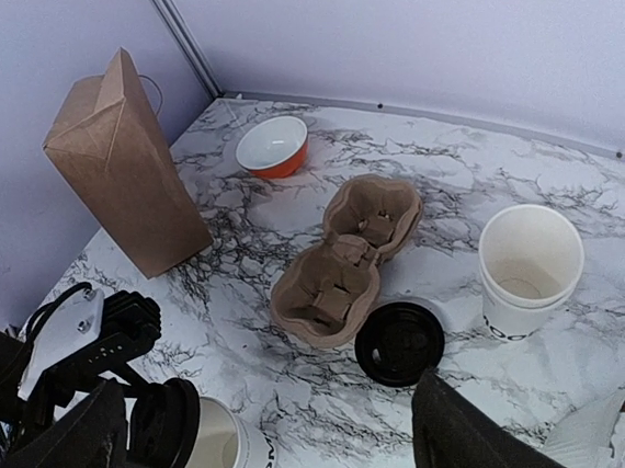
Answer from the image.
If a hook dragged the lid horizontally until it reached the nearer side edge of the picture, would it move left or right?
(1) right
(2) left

(2) left

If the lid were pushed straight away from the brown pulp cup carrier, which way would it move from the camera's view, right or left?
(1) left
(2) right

(1) left

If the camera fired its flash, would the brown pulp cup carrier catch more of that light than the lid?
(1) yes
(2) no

(2) no

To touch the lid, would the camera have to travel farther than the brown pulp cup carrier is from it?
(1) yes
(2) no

(2) no

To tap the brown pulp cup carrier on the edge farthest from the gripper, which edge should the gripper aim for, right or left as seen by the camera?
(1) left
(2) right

(2) right

